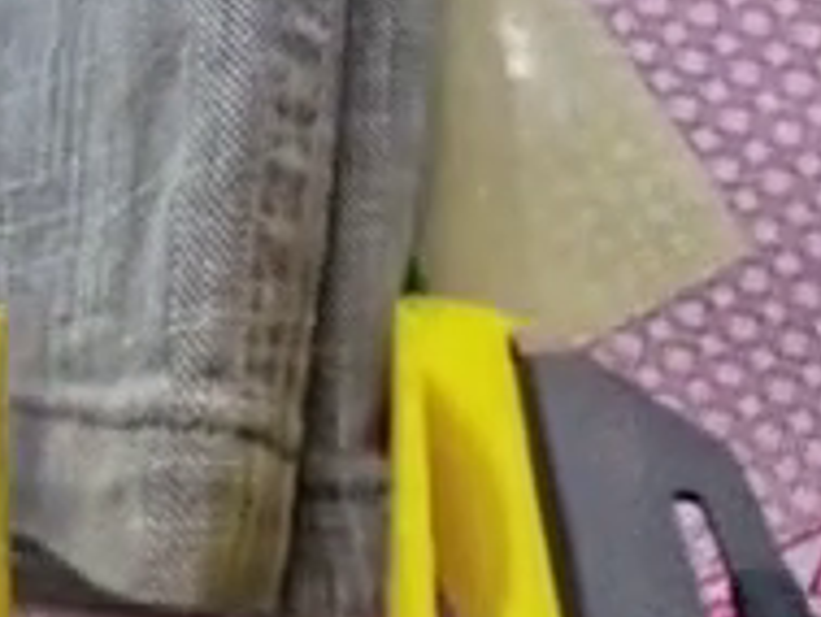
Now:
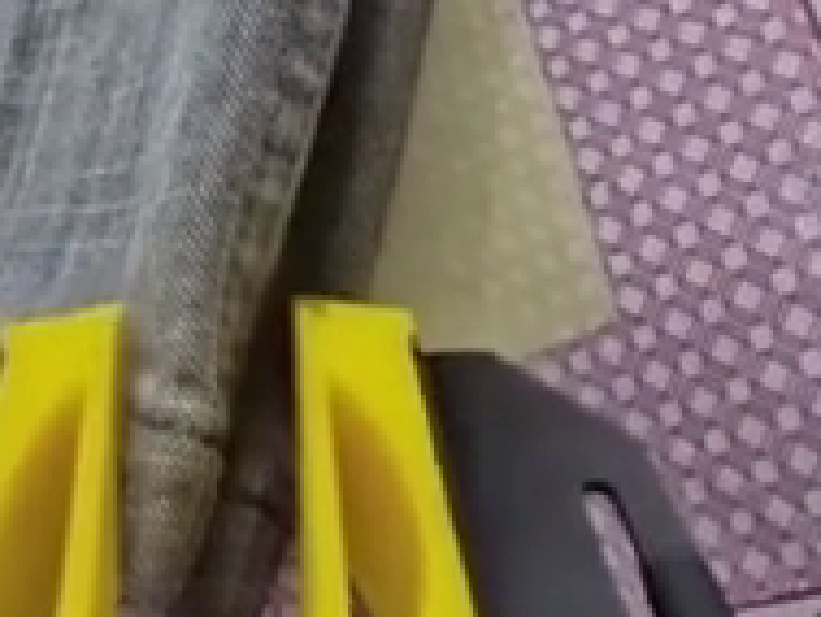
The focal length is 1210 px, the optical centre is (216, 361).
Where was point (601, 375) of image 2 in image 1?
[747, 305]
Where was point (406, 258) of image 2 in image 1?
[478, 232]
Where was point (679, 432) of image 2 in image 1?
out of view
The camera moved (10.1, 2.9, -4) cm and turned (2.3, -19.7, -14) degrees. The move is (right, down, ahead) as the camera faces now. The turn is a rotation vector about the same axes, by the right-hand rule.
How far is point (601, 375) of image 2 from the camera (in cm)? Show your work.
Match in image 1: (747, 305)
Lens distortion: too large to triangulate
Depth by eye ≈ 21.4 cm
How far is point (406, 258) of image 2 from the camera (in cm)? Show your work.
Match in image 1: (478, 232)
Lens distortion: small
With the camera's turn undone = (478, 232) rotated by (-2.3, 19.7, 14) degrees = (986, 398)
Parallax in x = 986 - 406 = 580 px
Pixels from centre = 986 - 216 = 770 px
Depth = (focal length * move right - pixels from centre * move ahead) / parallax = (1210 * 10.1 - 770 * (-4)) / 580 = (12221 - (-3080)) / 580 = 15301 / 580 = 26.4 cm
